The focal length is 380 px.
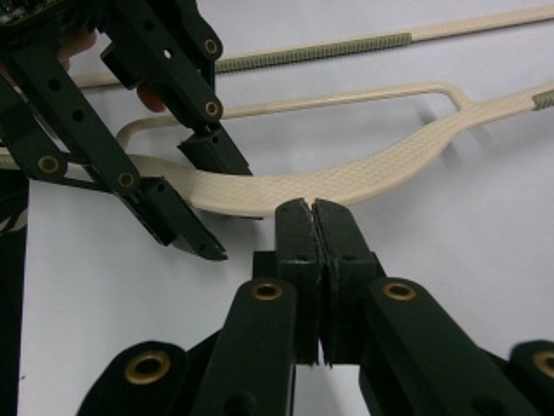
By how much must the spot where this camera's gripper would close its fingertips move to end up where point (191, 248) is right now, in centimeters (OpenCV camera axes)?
(-4.0, 0.8, 2.4)

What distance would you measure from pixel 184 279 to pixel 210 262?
0.013 m

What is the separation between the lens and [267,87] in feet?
0.670

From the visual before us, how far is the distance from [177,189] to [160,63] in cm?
4.4

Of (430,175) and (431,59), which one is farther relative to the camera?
(431,59)

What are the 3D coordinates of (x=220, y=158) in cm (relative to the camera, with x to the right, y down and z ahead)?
(-2.1, -1.9, 14.3)

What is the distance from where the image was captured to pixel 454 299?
0.470 feet

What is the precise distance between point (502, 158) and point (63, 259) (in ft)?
0.666

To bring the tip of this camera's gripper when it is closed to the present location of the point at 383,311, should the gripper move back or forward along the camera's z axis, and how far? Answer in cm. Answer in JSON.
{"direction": "back", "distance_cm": 5.1}

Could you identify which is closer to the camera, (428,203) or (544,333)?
(544,333)

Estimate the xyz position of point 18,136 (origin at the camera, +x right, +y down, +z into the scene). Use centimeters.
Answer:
(-7.1, -2.0, 10.3)

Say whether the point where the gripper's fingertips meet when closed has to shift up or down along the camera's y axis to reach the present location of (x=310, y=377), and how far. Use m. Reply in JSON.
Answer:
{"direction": "down", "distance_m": 0.055}

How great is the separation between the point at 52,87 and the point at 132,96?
0.110 m

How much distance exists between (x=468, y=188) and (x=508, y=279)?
0.042 m

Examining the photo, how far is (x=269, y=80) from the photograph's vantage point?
0.206 metres

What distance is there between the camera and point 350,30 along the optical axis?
0.218 metres

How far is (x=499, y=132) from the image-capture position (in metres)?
0.176

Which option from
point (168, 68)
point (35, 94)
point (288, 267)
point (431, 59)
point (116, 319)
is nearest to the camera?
point (288, 267)

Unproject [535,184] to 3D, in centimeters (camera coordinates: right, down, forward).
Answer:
(11.2, -1.0, 16.2)

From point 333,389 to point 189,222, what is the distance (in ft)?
0.255

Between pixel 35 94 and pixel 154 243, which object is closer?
pixel 35 94

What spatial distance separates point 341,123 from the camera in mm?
187

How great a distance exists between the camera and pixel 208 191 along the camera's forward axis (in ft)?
0.399

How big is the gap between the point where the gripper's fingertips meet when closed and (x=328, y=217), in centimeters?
2.6

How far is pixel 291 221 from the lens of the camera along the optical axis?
0.088 metres

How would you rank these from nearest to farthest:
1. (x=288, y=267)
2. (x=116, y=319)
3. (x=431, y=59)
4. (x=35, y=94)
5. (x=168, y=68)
(x=288, y=267)
(x=35, y=94)
(x=168, y=68)
(x=116, y=319)
(x=431, y=59)

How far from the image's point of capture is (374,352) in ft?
0.224
